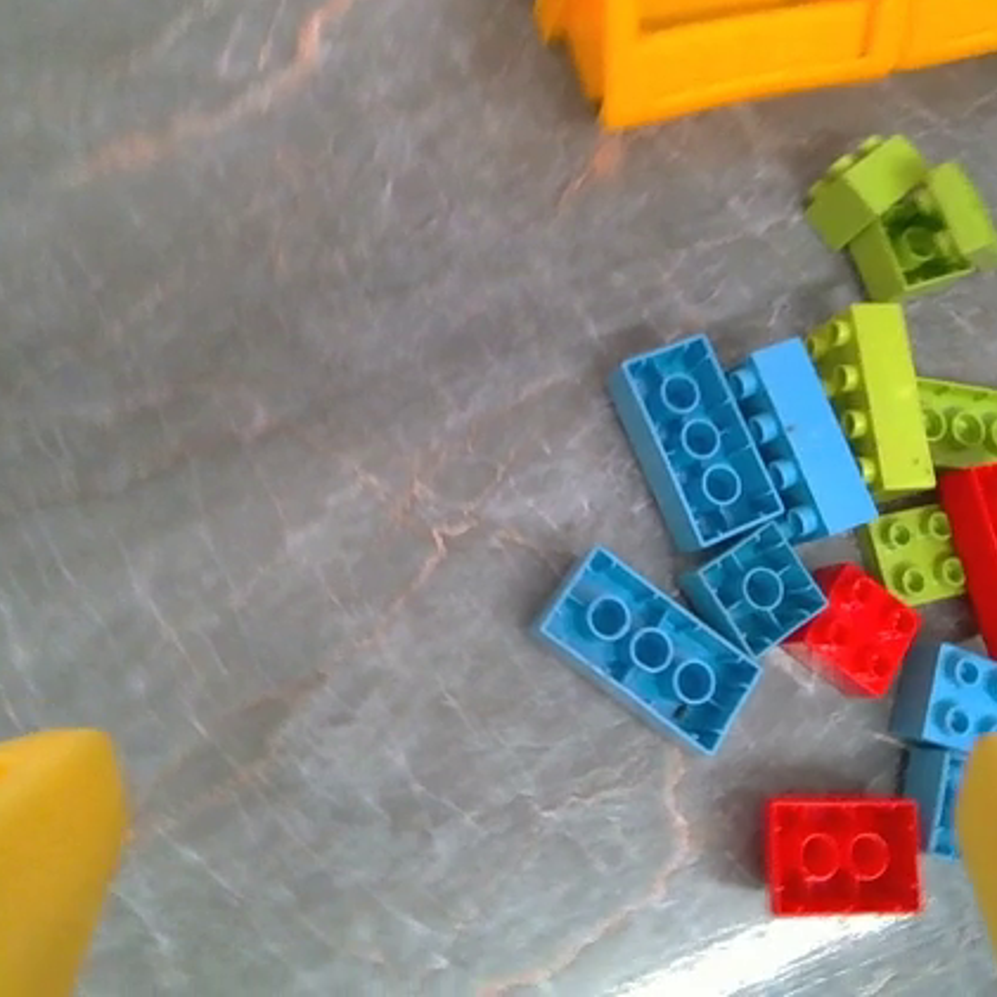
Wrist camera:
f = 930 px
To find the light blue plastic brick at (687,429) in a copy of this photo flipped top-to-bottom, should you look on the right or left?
Right.

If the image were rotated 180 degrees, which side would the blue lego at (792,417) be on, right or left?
Left.

